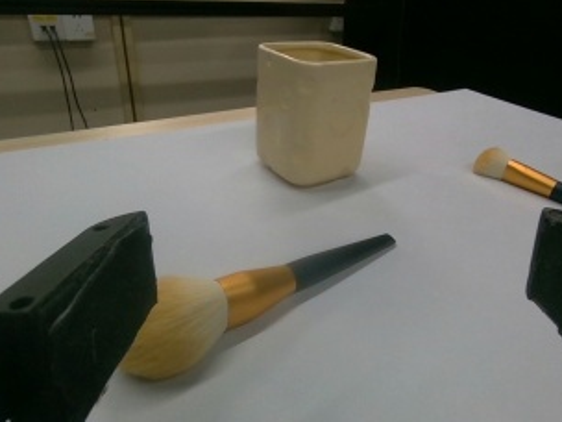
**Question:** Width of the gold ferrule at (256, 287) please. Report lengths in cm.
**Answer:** About 2.2 cm

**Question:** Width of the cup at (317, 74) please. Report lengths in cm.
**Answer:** About 9.6 cm

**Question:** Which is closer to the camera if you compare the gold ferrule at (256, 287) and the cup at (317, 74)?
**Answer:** The gold ferrule

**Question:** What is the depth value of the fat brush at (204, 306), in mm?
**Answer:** About 184 mm

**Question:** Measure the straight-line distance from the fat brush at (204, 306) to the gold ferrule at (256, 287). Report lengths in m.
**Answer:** About 0.034 m

